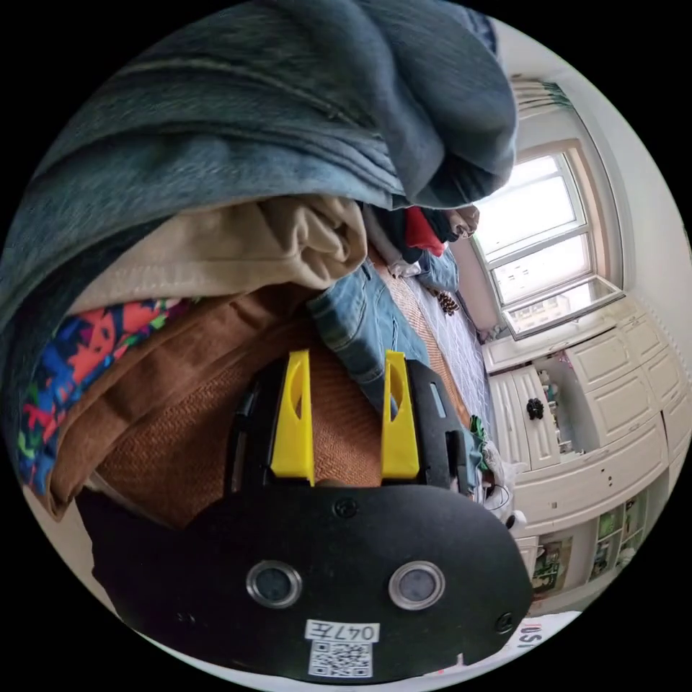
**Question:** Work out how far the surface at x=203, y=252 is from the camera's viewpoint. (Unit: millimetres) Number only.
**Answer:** 85

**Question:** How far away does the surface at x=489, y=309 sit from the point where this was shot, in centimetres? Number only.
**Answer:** 257.8

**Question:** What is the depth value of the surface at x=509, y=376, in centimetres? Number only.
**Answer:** 209.4

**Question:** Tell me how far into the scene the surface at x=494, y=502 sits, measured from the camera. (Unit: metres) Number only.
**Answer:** 1.095

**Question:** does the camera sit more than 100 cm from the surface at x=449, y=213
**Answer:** no

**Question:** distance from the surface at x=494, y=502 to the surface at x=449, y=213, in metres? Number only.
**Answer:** 1.935

